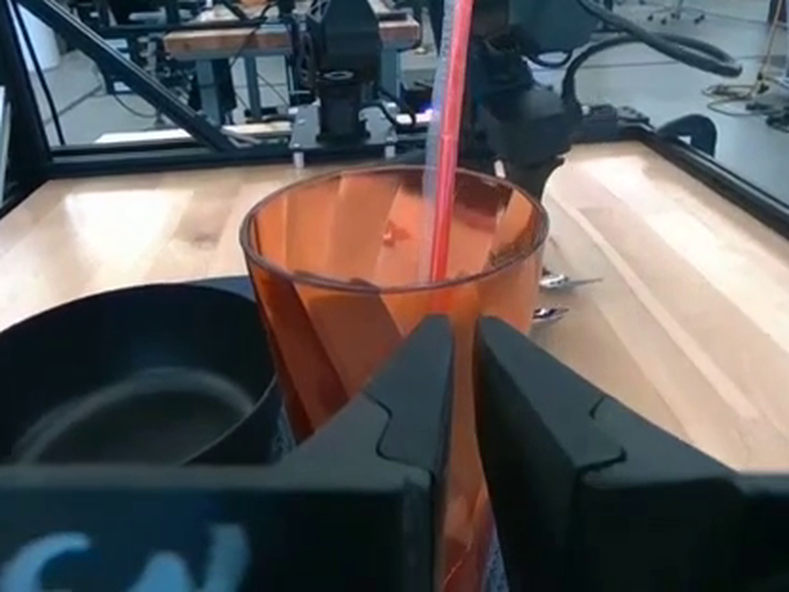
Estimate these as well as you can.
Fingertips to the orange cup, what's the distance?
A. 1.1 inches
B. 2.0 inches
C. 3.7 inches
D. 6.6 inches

C

